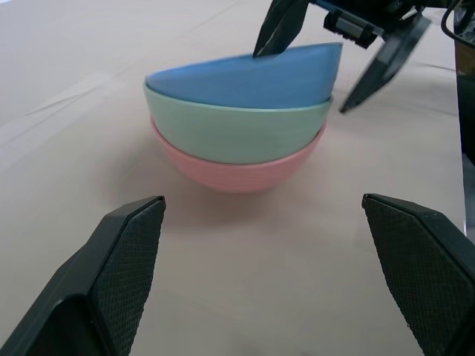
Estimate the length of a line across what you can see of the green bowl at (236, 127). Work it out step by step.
Actual size ≈ 10.8 cm
Edges: (154, 120), (315, 135)
Size in the image = √((315 - 154)² + (135 - 120)²) = 162 px
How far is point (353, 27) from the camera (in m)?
0.19
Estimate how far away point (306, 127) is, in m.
0.18
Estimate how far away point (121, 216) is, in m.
0.08
